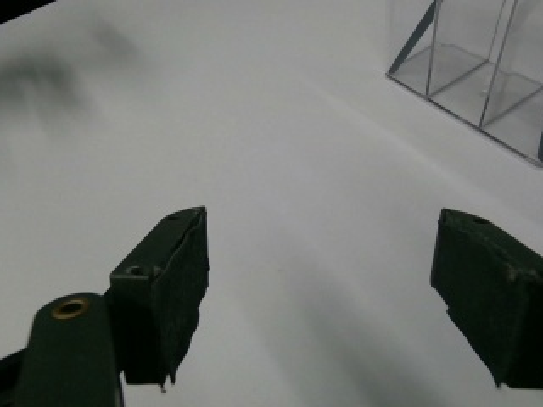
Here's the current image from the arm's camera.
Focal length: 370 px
<question>How far off is the holder at (x=504, y=87) from whoever took this picture?
A: 11 inches
B: 7 inches</question>
<answer>B: 7 inches</answer>
<question>Along the viewing direction, how far away is the surface at (x=158, y=270)?
A: 2 inches
B: 5 inches
C: 3 inches
D: 10 inches</question>
<answer>C: 3 inches</answer>
<question>So how far is the surface at (x=379, y=239) from the surface at (x=175, y=167)?
A: 11 inches
B: 6 inches</question>
<answer>B: 6 inches</answer>
<question>Tell me how far into the scene the surface at (x=292, y=267) sits, measured from the camera.
A: 16 inches
B: 7 inches</question>
<answer>B: 7 inches</answer>
<question>For this image, is the surface at (x=419, y=182) less than 3 inches away from the camera?
A: No
B: Yes</question>
<answer>A: No</answer>
<question>Identify the one closer to the camera: the surface at (x=175, y=167) or the surface at (x=223, y=304).
A: the surface at (x=175, y=167)
B: the surface at (x=223, y=304)</question>
<answer>B: the surface at (x=223, y=304)</answer>
<question>In this picture, how far from the camera is the surface at (x=426, y=161)?
A: 2 inches
B: 4 inches
C: 8 inches
D: 16 inches</question>
<answer>C: 8 inches</answer>
